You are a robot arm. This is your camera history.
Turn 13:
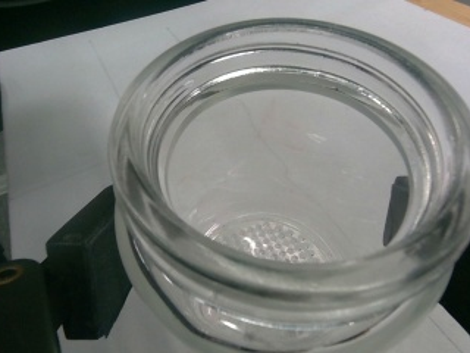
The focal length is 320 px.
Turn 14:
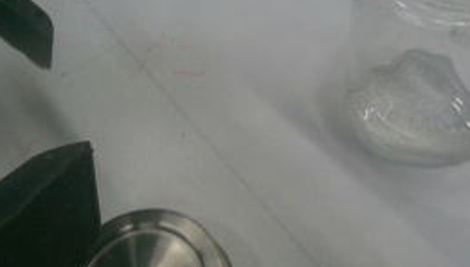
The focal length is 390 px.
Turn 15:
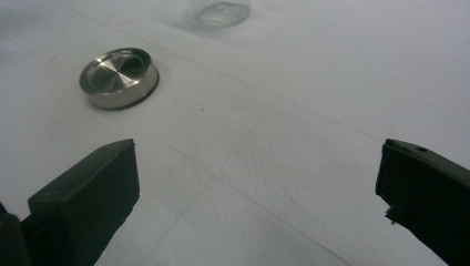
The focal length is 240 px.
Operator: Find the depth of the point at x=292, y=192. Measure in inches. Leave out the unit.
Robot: 6.5
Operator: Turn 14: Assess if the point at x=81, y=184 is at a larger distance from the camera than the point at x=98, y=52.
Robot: no
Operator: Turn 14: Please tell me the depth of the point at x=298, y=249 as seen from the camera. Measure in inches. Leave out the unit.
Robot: 6.6
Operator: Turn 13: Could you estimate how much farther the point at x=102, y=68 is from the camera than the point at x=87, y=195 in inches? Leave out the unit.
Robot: 4.6
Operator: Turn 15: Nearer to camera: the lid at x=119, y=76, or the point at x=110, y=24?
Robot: lid at x=119, y=76
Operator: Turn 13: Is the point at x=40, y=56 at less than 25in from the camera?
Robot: yes
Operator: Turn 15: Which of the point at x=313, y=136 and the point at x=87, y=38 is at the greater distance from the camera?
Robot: point at x=87, y=38
